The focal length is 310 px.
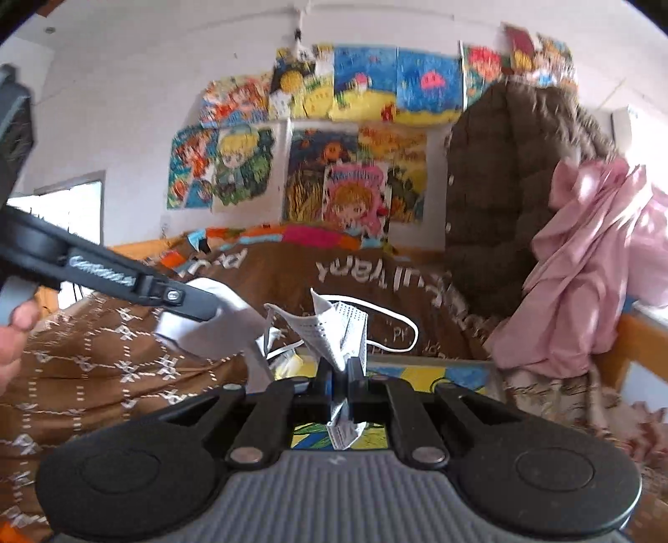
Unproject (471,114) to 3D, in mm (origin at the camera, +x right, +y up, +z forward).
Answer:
(379, 494, 716)

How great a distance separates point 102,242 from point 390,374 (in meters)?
1.637

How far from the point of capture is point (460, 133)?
2.495 feet

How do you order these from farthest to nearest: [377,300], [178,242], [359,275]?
[178,242] > [359,275] > [377,300]

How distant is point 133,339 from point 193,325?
413 mm

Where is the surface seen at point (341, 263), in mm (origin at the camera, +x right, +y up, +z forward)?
(9, 59, 715)

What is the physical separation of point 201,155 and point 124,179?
500 mm

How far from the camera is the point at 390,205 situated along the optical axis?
1109mm

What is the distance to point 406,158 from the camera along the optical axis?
1.069 metres

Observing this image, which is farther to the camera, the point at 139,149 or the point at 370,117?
the point at 139,149

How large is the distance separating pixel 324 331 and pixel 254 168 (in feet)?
3.862

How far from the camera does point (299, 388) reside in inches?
3.75

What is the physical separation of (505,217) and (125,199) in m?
1.612

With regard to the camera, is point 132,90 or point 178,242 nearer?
point 178,242

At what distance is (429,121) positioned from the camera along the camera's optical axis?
3.333 feet

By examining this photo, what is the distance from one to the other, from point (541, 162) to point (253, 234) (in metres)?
0.761

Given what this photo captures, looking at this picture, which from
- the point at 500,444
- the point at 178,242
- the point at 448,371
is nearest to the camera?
the point at 500,444

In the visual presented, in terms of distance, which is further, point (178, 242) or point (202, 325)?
point (178, 242)

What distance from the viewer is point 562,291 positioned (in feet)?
1.268

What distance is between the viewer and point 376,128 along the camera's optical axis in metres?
1.058

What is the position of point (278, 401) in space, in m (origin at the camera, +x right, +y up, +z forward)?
(-0.016, -0.031, 0.080)

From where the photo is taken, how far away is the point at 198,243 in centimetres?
100.4

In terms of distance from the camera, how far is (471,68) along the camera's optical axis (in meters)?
0.952
